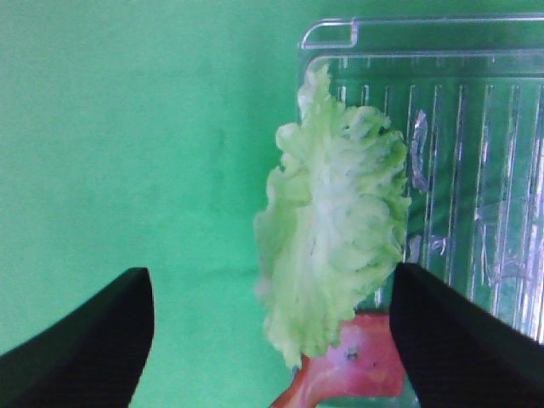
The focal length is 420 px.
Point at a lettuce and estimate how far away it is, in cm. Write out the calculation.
Pixel: (331, 225)
Edges: (296, 365), (361, 107)
Apparent span = √((361 - 296)² + (365 - 107)²) = 266 px
Physical span ≈ 11.7 cm
Distance = focal length · physical span / apparent span = 420 · 11.7 / 266 = 18.5 cm
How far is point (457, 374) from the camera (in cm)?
8.5
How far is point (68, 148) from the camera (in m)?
0.228
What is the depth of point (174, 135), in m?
0.217
